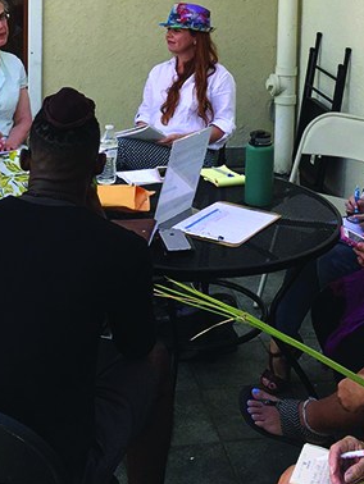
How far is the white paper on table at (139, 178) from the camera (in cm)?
371.5
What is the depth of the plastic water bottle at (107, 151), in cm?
364.5
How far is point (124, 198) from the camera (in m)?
3.299
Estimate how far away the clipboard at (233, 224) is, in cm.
318.0
